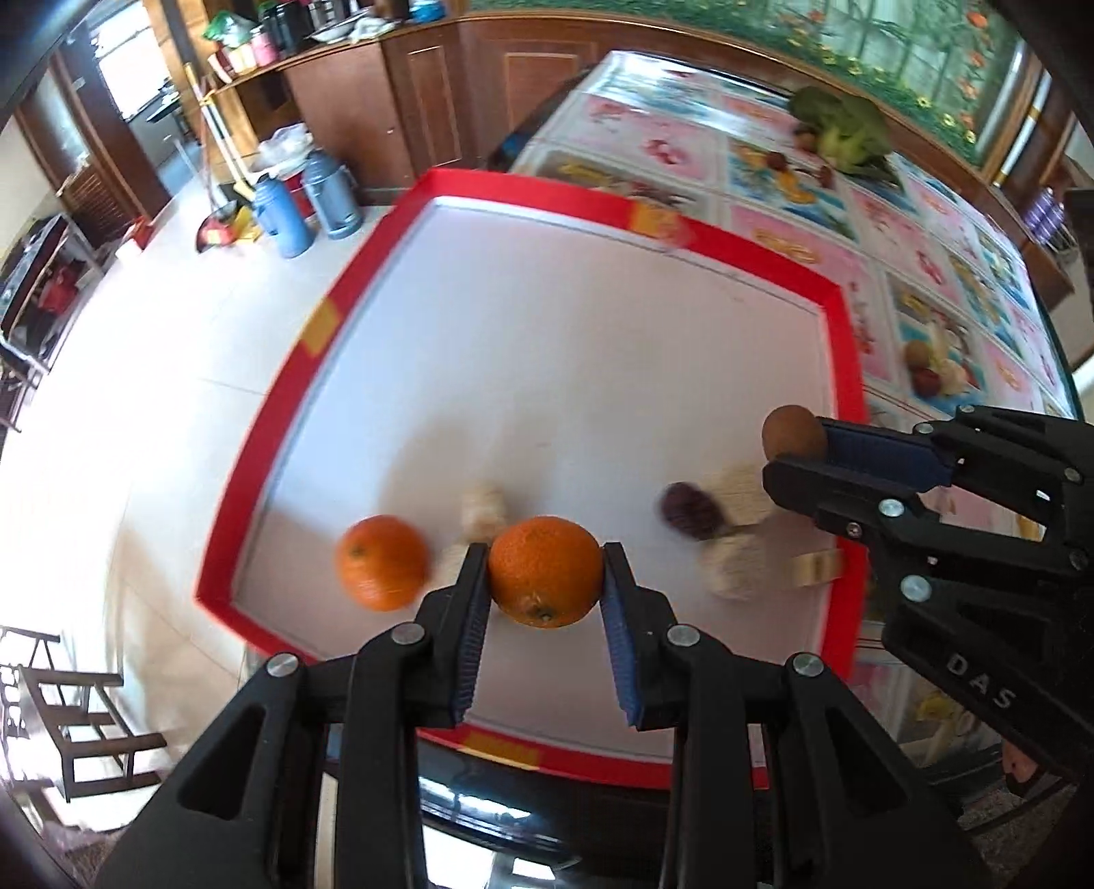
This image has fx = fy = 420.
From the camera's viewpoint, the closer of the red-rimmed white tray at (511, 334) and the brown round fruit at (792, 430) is the brown round fruit.
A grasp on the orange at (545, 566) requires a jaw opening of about 2.9 cm.
